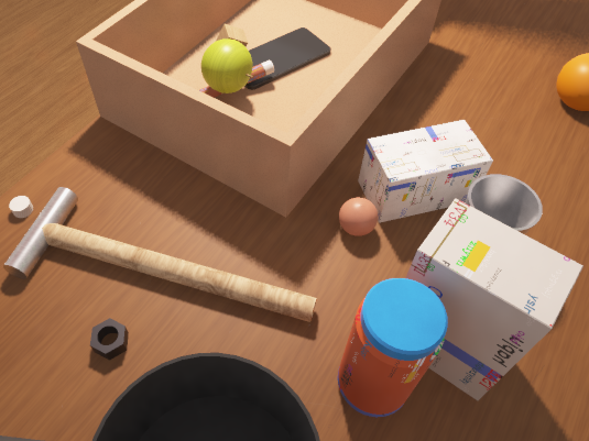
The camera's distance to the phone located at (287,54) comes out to 78.6 cm.
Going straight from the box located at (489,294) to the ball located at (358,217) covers 20.5 cm.
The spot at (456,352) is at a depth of 48.3 cm.
